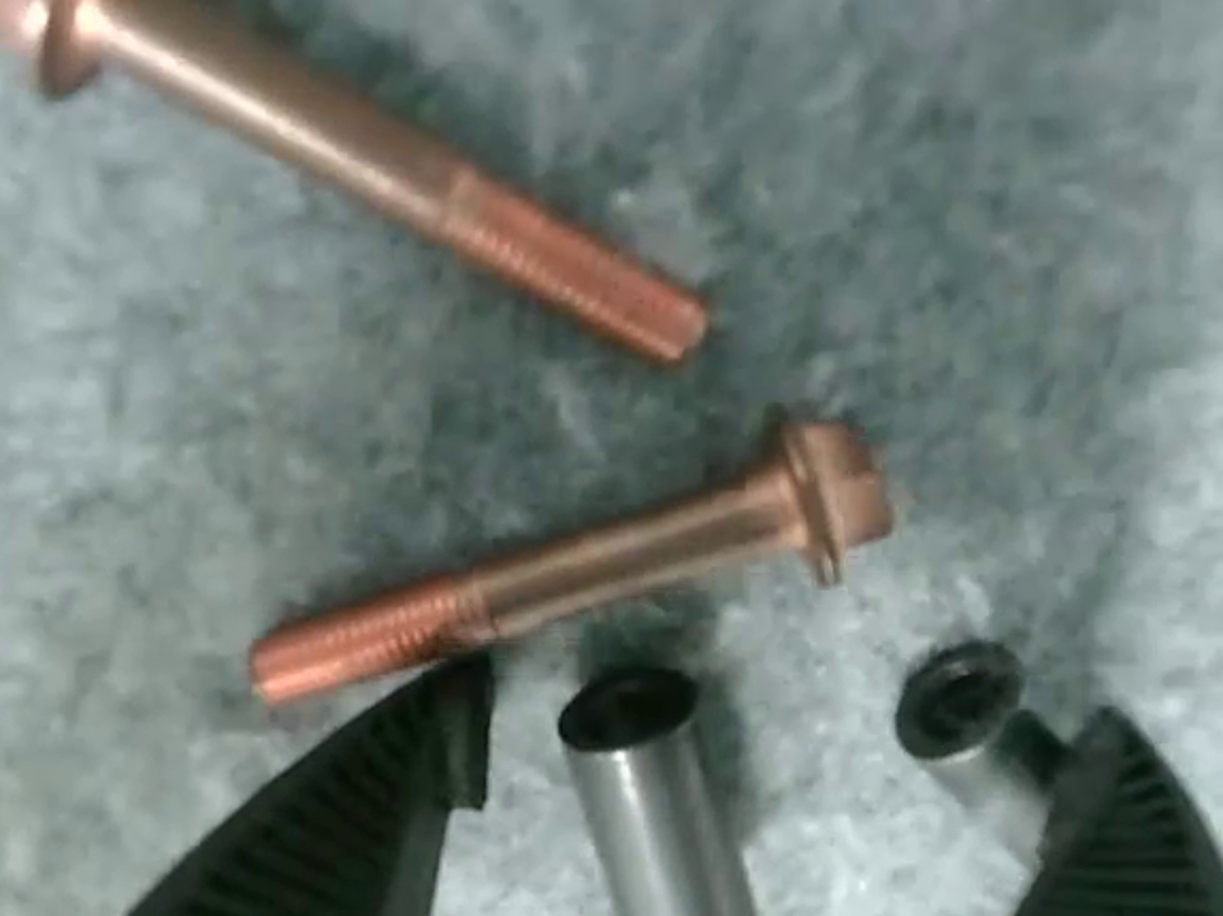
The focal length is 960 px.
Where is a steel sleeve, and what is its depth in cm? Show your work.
Pixel: (653, 836)
Edge pixels: (592, 836), (714, 804)
Apparent span = √((714 - 592)² + (836 - 804)²) = 126 px
True span ≈ 1.5 cm
Depth = focal length × true span / apparent span = 960 × 1.5 / 126 = 11.4 cm
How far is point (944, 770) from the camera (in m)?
0.12
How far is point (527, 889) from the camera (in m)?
0.13
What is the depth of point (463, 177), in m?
0.09
